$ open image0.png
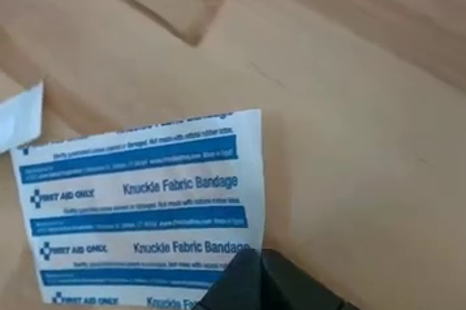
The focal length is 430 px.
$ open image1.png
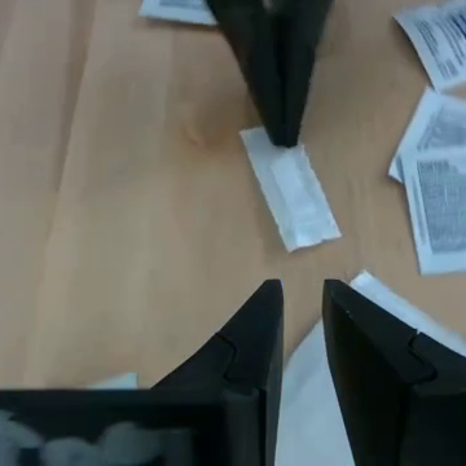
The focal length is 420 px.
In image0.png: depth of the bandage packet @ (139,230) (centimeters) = 13
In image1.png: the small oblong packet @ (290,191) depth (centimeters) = 17
